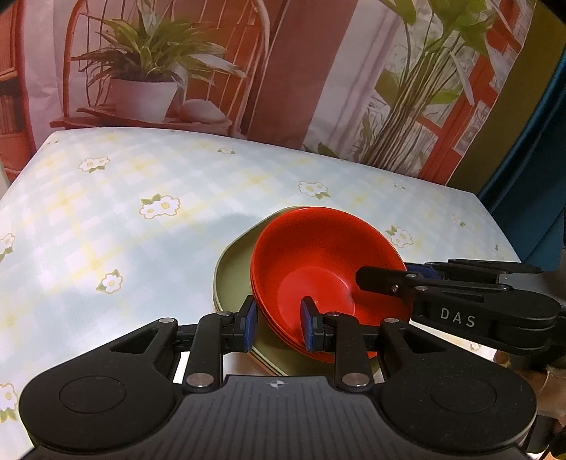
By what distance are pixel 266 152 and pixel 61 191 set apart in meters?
0.296

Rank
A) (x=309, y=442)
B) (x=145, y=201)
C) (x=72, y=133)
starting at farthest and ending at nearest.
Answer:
(x=72, y=133)
(x=145, y=201)
(x=309, y=442)

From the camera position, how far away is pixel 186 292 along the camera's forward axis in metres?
0.205

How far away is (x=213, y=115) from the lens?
437mm

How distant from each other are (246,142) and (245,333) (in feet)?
1.194

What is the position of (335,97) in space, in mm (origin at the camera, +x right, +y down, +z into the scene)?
(104, -253, 419)

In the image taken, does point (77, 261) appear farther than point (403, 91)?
No

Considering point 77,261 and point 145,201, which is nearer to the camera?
point 77,261

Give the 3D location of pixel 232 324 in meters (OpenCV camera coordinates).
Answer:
(-0.018, 0.034, 0.105)

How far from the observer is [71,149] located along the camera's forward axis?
0.286 m

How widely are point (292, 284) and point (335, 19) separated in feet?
1.320

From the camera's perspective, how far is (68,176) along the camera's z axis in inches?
9.92

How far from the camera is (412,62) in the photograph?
350mm

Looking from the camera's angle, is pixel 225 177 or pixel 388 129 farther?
pixel 388 129

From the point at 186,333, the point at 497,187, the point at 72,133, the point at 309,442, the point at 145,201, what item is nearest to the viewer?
the point at 309,442

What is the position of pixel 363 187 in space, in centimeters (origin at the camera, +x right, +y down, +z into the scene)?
(13.4, -8.1, 39.1)

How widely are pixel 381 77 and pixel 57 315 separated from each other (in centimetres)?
55.1

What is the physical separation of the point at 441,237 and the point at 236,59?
43.5 centimetres

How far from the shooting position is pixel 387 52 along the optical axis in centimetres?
34.2

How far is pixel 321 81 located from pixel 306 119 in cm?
8.1

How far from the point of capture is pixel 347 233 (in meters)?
0.211

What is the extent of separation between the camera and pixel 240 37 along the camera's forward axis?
328 mm

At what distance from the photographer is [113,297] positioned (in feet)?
0.596
